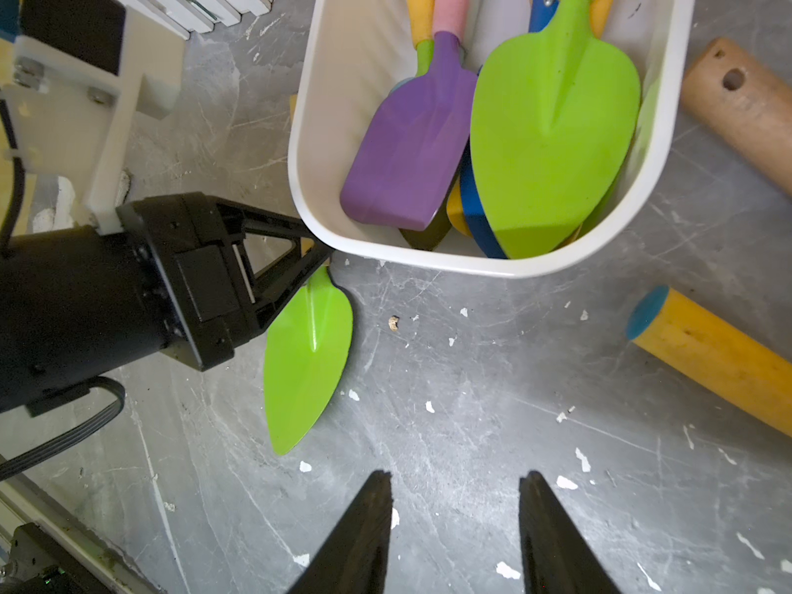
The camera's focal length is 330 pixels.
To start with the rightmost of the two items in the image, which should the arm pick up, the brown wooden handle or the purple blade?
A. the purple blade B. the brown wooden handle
B
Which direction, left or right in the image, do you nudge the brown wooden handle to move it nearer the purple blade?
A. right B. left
B
